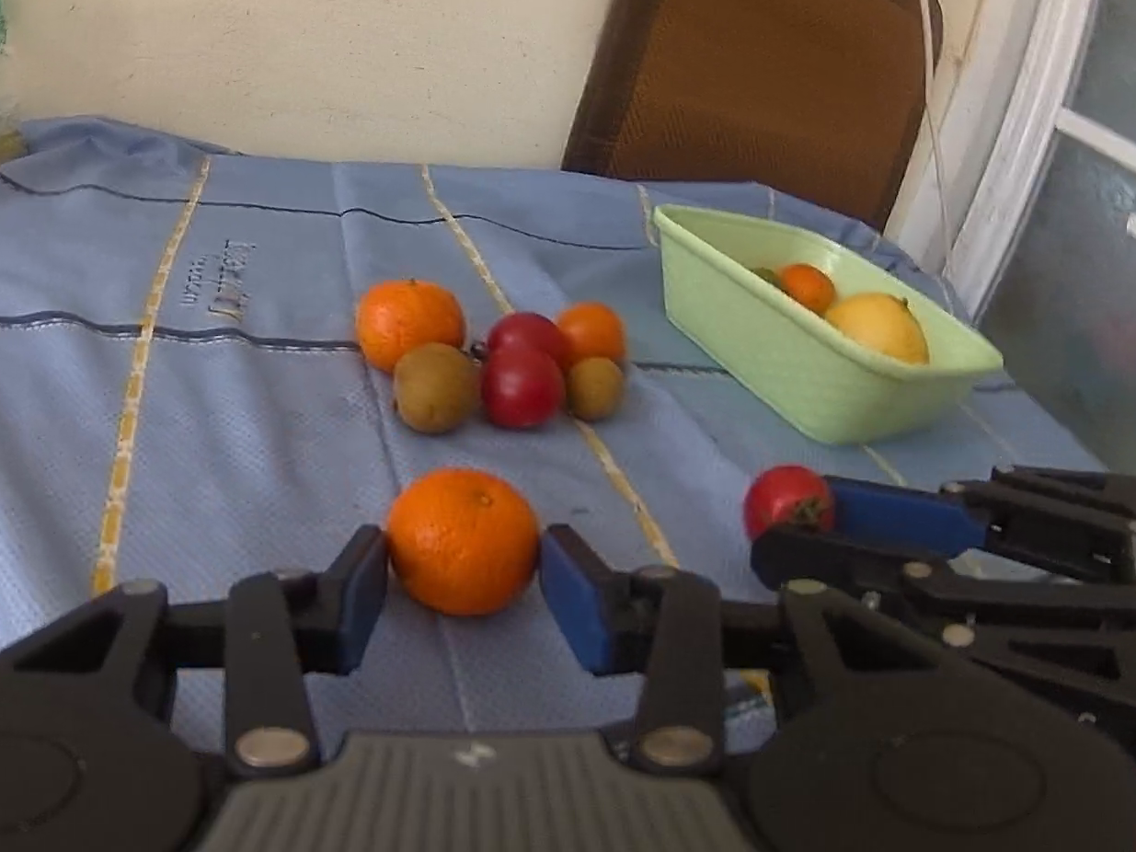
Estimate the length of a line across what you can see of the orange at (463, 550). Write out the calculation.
Real span: about 3.5 cm
Opposite edges: (463, 466), (463, 617)
Span in pixels = 617 - 466 = 151 px
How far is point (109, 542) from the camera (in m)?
0.16
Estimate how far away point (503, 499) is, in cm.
15.2
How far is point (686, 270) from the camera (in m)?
0.34
